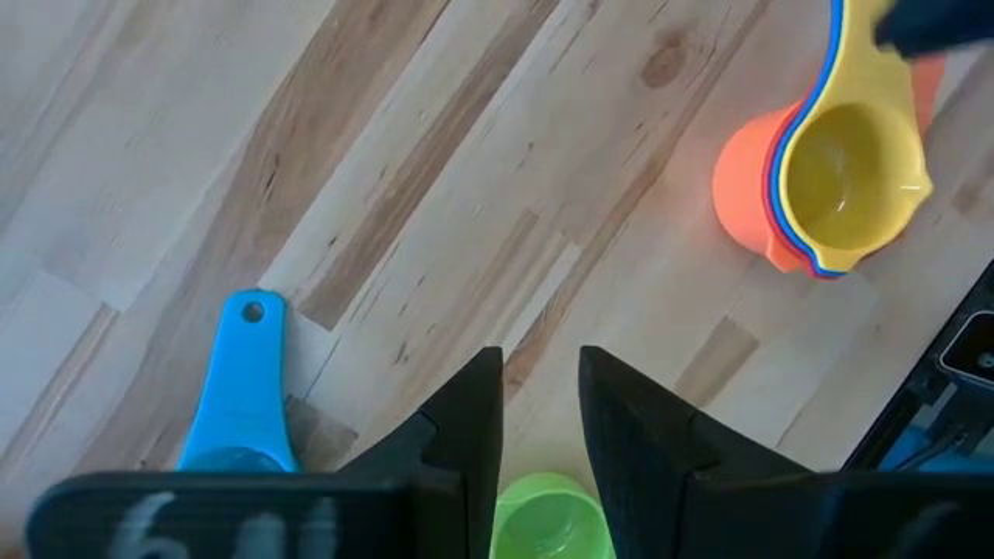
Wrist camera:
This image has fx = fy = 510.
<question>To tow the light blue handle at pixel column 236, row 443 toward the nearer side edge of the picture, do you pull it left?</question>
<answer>Yes</answer>
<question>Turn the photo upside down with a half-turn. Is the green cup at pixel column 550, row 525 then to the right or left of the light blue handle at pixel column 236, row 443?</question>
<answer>Left</answer>
